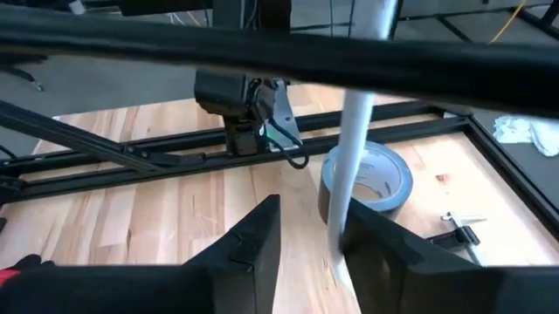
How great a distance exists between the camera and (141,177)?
0.419m

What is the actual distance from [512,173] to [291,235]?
330 mm

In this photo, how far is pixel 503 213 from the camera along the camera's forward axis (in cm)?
37.6

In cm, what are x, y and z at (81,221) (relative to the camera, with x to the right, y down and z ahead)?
(-27.9, 8.8, 38.4)

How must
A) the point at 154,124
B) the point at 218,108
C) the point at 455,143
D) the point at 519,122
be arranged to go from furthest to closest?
the point at 519,122 → the point at 154,124 → the point at 455,143 → the point at 218,108

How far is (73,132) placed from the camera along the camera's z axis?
1.144 feet

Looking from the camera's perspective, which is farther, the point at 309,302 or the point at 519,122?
the point at 519,122

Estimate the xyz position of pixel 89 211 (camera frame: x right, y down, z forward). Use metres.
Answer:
(-0.276, 0.076, 0.395)

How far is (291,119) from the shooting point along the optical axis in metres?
0.471

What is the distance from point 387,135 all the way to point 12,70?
98.55 inches

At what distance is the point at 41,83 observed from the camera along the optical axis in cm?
191.4

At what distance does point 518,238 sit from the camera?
1.155 ft

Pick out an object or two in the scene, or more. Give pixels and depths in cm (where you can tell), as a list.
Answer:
- coil (383,174): 36.4 cm
- cable (355,131)

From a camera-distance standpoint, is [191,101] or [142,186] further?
[191,101]

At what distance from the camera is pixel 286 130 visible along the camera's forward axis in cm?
45.0

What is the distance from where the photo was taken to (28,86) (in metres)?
1.889

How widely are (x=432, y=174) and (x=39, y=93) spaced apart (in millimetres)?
2361

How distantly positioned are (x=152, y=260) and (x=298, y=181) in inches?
8.56
